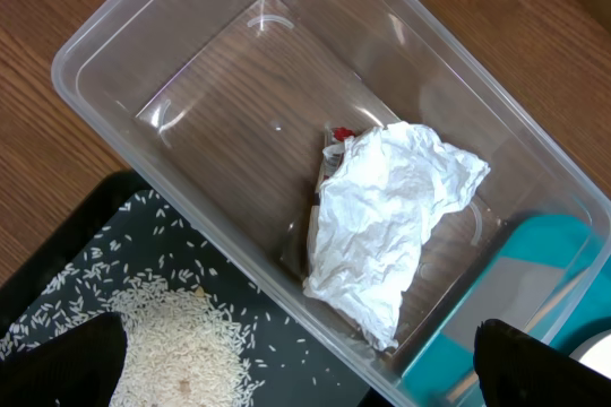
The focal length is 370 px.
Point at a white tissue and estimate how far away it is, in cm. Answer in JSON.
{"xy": [405, 180], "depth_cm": 27.6}
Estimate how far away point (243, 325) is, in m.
0.291
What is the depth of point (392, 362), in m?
0.304
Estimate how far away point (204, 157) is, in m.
0.297
